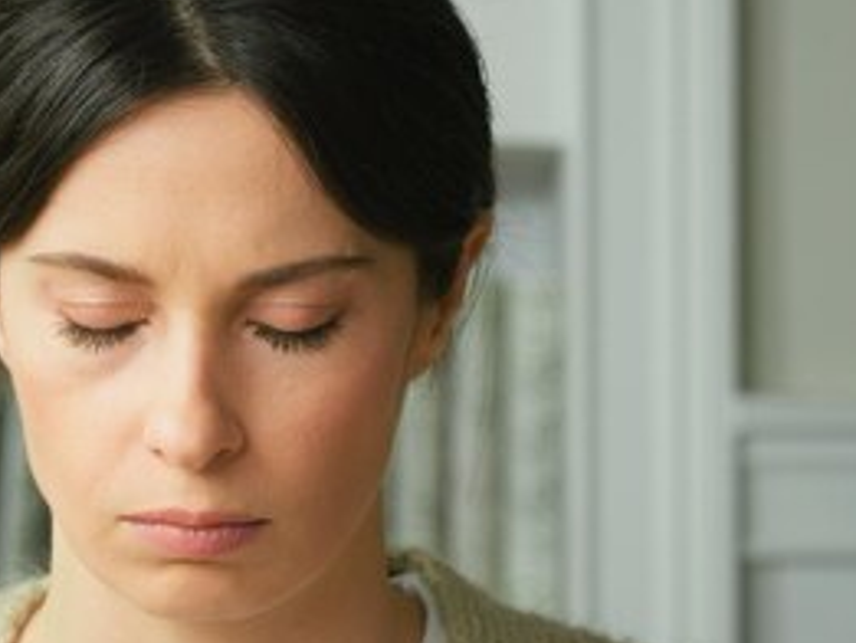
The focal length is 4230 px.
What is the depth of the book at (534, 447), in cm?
234.8
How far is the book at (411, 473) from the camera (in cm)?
235.2
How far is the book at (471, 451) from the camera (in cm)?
235.8
